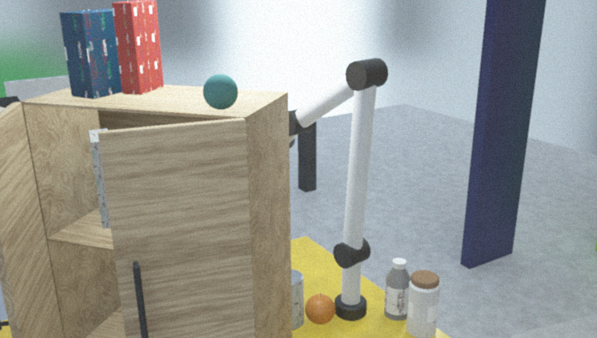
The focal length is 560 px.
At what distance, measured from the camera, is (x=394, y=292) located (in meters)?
1.250

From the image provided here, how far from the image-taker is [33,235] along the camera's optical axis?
99.2 centimetres

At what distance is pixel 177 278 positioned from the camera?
884 mm

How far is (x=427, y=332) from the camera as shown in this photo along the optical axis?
1.196m

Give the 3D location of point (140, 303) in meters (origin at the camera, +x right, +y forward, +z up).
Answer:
(-0.239, 0.837, -0.203)

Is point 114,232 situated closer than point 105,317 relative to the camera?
Yes

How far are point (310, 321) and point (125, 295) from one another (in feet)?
1.727

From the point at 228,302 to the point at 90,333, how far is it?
1.550 ft

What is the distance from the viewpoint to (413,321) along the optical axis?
1198mm

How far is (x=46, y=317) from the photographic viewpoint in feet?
3.402

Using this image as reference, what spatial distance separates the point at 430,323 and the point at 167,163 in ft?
2.257

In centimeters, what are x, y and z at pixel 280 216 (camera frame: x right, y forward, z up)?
(-3.4, 105.4, -9.0)

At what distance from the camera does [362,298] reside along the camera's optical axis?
129.7 centimetres

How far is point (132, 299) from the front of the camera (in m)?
0.870

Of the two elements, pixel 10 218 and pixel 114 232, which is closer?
pixel 114 232

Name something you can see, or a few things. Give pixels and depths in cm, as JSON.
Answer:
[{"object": "ball", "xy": [220, 91], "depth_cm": 86.8}, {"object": "box", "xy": [138, 46], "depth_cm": 99.7}, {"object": "jar", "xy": [422, 304], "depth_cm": 117.4}]

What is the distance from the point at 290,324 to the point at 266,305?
0.189 meters
